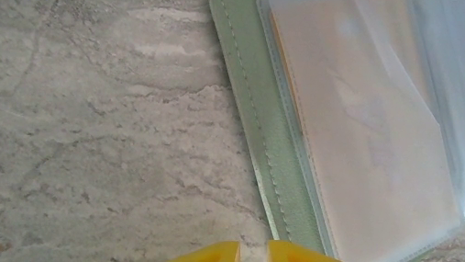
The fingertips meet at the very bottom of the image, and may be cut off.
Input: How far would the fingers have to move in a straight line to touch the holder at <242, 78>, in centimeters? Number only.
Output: 5.2
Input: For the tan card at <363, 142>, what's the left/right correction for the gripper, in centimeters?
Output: right by 3.9
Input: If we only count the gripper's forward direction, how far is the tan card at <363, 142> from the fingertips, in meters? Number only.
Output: 0.044
